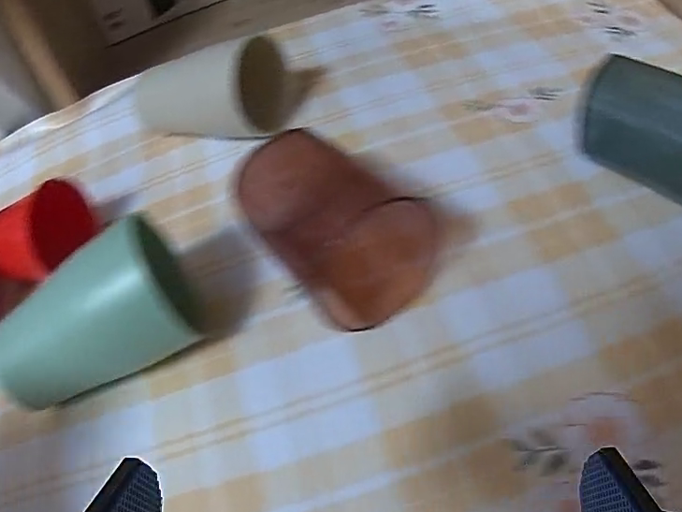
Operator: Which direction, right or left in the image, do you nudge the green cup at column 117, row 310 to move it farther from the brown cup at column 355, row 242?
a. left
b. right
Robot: a
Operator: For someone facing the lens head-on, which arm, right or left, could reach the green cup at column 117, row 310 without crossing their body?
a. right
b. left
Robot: a
